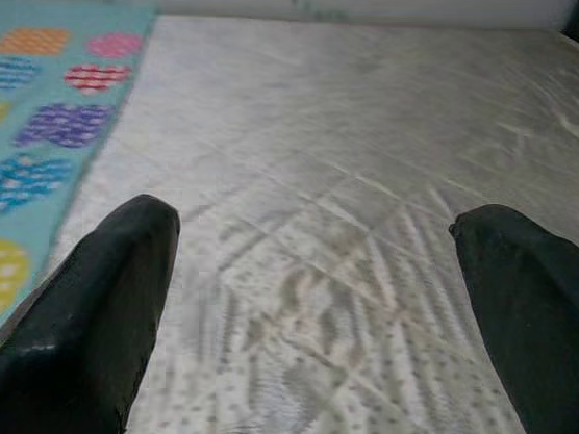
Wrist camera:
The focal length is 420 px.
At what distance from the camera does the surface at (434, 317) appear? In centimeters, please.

50.1 cm.

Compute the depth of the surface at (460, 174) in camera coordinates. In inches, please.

28.3 in.

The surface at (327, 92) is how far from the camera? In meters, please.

0.889 m.

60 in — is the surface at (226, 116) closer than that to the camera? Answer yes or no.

Yes.

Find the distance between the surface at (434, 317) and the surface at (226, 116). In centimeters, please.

51.0 cm.

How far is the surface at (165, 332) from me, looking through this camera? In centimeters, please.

45.8 cm.

